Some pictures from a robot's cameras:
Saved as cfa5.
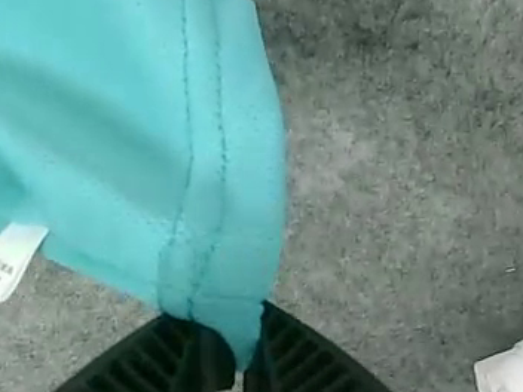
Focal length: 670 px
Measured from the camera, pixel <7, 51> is 14 centimeters away.
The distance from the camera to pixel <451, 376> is 28 centimeters.
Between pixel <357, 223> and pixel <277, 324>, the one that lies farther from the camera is pixel <357, 223>.
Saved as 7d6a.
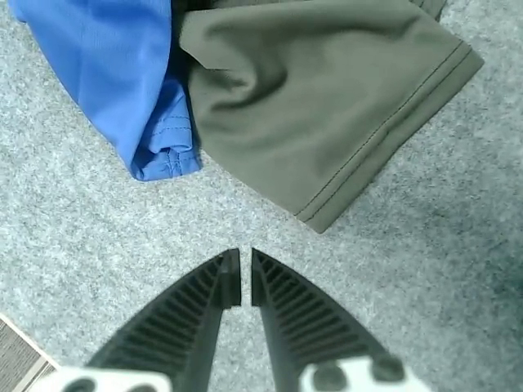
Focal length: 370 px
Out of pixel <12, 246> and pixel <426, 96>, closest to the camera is pixel <426, 96>.
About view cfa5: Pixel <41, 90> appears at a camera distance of 14 centimeters.
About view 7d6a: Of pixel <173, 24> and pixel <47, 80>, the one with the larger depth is pixel <47, 80>.
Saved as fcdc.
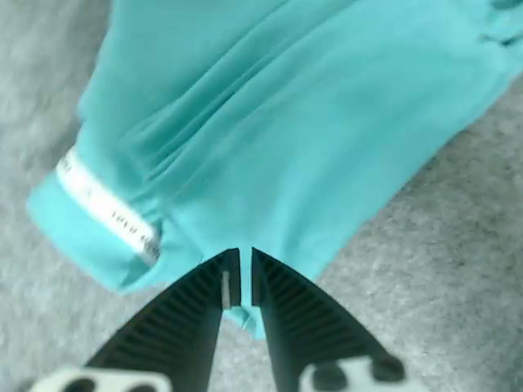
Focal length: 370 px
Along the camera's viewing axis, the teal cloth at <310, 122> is 14 centimeters out.
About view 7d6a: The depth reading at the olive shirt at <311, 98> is 22 centimeters.
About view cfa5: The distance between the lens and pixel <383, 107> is 25 centimeters.
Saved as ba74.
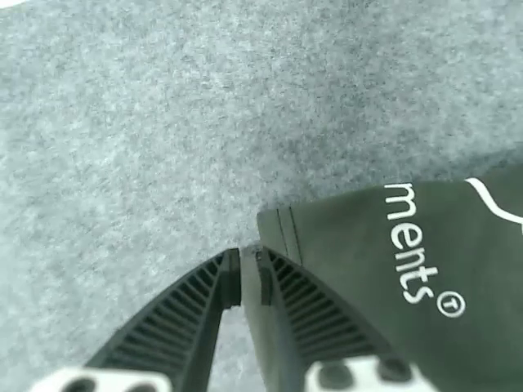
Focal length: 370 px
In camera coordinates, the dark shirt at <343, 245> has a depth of 18 centimeters.
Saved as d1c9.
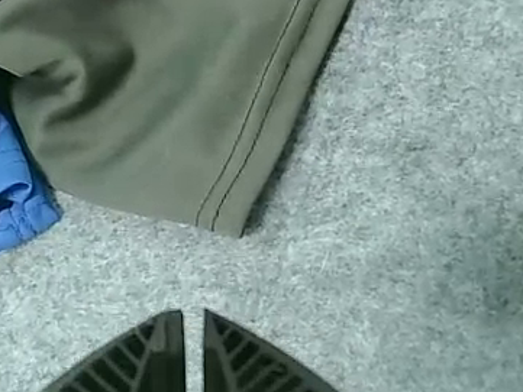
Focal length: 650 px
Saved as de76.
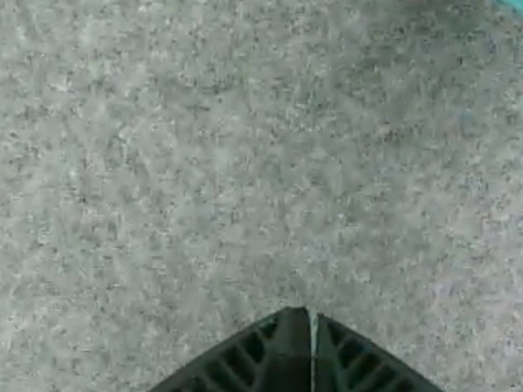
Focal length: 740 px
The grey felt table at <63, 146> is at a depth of 25 centimeters.
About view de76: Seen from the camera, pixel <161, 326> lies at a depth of 25 centimeters.
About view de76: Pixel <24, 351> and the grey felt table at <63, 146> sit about 7 centimeters from each other.
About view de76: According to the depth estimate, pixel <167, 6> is 26 centimeters from the camera.
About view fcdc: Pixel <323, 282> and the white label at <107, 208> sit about 10 centimeters from each other.
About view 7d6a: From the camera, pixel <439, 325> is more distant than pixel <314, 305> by 13 centimeters.
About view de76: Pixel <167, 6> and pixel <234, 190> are 7 centimeters apart.
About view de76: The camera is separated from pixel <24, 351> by 25 centimeters.
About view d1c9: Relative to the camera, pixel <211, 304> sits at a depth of 26 centimeters.
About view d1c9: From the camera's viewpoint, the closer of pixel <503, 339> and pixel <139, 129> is pixel <503, 339>.
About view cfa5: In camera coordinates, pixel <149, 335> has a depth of 12 centimeters.
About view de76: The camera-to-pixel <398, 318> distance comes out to 25 centimeters.
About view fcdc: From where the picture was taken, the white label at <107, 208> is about 13 centimeters away.
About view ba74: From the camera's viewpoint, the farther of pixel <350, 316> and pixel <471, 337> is pixel <471, 337>.
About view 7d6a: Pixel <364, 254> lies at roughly 23 centimeters from the camera.
